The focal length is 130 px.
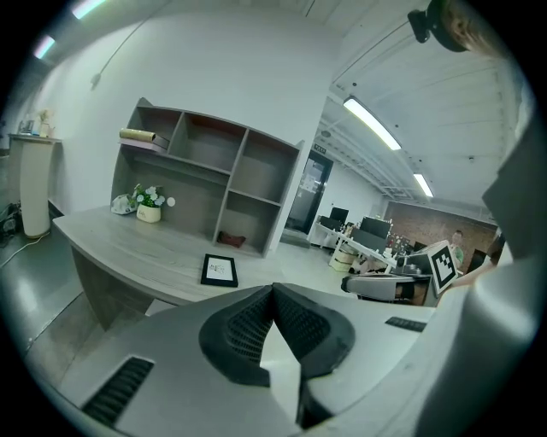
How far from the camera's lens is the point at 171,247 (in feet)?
1.370

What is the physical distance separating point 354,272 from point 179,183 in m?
3.606

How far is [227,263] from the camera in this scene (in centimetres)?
46.0

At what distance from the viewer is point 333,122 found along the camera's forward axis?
83.49 inches

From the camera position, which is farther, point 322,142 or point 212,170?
point 322,142

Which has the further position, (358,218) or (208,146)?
(358,218)

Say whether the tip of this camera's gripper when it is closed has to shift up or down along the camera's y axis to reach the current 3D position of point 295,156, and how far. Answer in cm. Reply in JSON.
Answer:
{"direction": "up", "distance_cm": 35.7}

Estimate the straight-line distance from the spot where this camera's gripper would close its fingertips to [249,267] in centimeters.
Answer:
44.1

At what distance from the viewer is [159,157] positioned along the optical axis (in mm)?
512

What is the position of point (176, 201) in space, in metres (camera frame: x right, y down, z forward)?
(-0.530, -0.090, 0.599)

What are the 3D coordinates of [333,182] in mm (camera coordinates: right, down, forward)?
(1786, -1067, 3599)

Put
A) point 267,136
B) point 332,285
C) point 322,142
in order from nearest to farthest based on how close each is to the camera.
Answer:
1. point 267,136
2. point 332,285
3. point 322,142

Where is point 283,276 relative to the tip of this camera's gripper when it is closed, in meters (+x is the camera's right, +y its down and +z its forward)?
(0.031, 0.199, 0.415)

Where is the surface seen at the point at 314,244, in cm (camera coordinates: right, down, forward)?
(121.8, 82.6, 379.8)

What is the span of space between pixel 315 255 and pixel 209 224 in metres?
3.040

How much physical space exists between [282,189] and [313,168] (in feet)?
10.499

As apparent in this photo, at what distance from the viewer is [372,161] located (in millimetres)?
2791

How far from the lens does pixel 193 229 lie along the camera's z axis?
649 mm

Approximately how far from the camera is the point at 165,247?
0.399 meters

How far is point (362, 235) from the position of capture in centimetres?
220.6

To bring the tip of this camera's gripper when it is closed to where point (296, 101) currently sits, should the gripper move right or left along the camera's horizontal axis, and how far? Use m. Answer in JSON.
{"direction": "right", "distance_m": 0.125}

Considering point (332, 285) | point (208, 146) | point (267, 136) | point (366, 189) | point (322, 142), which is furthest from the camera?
point (366, 189)

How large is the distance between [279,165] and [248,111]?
35.9 centimetres

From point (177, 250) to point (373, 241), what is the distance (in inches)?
105.03

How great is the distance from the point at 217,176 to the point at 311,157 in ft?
11.114

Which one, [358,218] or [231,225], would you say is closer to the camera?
[231,225]

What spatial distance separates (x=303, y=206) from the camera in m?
3.616
